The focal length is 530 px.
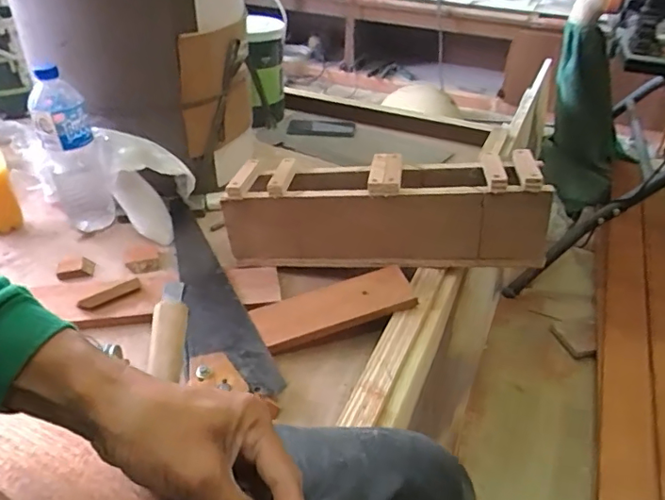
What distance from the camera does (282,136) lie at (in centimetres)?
117.7

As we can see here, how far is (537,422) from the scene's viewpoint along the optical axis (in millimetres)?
1054

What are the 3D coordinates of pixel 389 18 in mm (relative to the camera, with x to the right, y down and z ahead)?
(231, -936, 2154)

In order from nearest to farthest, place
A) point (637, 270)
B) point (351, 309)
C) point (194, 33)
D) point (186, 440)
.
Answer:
point (186, 440)
point (351, 309)
point (194, 33)
point (637, 270)

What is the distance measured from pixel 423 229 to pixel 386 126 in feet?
1.864

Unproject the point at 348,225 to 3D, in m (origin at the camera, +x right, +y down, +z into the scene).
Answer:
(0.023, -0.035, 0.743)

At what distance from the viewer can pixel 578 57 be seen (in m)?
1.361

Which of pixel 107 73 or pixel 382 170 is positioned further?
pixel 107 73

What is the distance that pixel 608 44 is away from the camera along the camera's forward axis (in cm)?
127.8

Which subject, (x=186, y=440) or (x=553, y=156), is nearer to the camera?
(x=186, y=440)

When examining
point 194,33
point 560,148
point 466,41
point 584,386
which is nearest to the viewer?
point 194,33

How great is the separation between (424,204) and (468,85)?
1752 millimetres

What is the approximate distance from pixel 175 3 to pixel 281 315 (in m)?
0.475

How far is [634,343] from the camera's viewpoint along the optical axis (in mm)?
1109

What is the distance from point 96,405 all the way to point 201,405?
0.059 m

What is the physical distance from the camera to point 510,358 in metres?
1.167

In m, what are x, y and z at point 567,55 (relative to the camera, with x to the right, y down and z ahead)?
(0.626, -0.518, 1.417)

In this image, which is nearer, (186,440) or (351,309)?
(186,440)

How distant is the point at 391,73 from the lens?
239.7cm

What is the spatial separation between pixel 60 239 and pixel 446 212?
61.6 centimetres

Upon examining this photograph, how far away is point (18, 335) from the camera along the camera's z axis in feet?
1.069

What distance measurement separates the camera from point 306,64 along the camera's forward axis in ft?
8.281

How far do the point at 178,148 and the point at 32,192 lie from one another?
29.4cm
